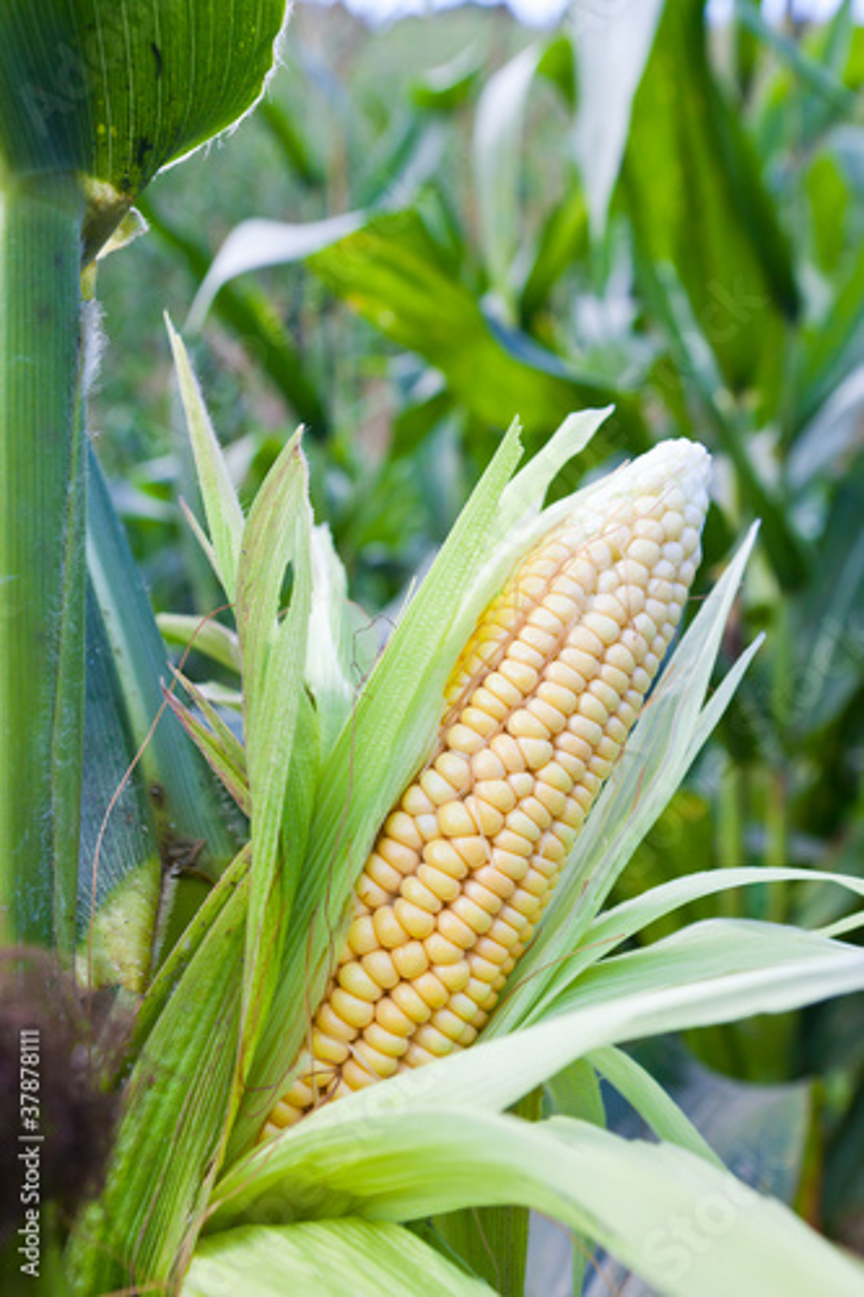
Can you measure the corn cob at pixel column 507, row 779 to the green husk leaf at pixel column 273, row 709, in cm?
5.6
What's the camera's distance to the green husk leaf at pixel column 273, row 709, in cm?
31.7
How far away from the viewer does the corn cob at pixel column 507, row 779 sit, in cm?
34.0
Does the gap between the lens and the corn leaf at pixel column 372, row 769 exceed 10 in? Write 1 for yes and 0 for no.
1
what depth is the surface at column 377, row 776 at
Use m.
0.338
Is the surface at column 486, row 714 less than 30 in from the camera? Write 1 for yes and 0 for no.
1
